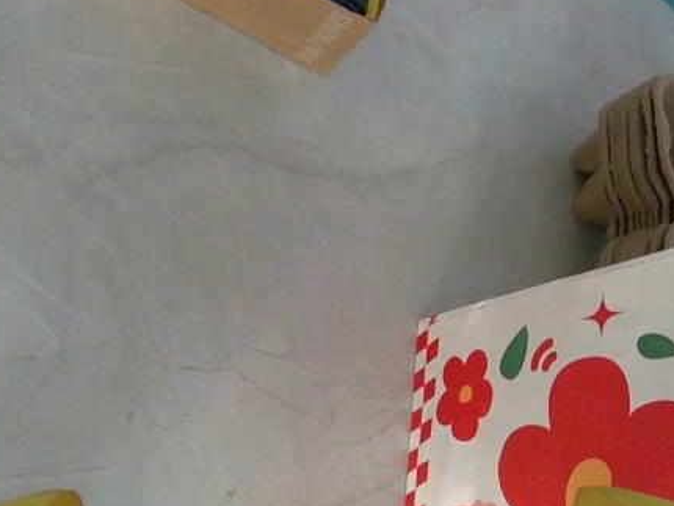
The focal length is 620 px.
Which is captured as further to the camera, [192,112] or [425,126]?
[425,126]

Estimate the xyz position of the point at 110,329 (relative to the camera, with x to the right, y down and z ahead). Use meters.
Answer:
(-0.104, 0.035, 0.278)

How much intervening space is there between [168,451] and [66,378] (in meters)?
0.06

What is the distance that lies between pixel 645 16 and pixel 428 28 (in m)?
0.30

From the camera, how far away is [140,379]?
0.28 metres

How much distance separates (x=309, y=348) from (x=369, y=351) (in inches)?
1.51

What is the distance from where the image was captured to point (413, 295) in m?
0.38

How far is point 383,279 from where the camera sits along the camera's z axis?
366mm

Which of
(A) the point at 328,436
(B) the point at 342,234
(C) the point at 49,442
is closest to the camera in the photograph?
(C) the point at 49,442

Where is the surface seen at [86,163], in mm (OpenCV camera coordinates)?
(-119, -43, 293)

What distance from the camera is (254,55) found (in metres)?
0.36

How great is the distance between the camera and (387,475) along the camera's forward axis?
334mm

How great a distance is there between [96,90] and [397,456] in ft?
0.82

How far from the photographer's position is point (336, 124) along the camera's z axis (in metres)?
0.38

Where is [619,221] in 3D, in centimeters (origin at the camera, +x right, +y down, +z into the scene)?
(19.5, -2.1, 42.9)

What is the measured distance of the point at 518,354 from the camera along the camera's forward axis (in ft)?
0.95

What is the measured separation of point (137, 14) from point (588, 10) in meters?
0.41

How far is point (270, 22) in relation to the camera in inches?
13.56

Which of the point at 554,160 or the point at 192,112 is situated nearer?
the point at 192,112

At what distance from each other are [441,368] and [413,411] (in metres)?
0.03

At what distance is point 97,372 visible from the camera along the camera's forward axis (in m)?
0.27

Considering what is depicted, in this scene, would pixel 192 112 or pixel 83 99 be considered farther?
pixel 192 112

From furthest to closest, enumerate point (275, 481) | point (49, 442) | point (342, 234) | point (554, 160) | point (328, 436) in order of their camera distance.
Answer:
point (554, 160)
point (342, 234)
point (328, 436)
point (275, 481)
point (49, 442)
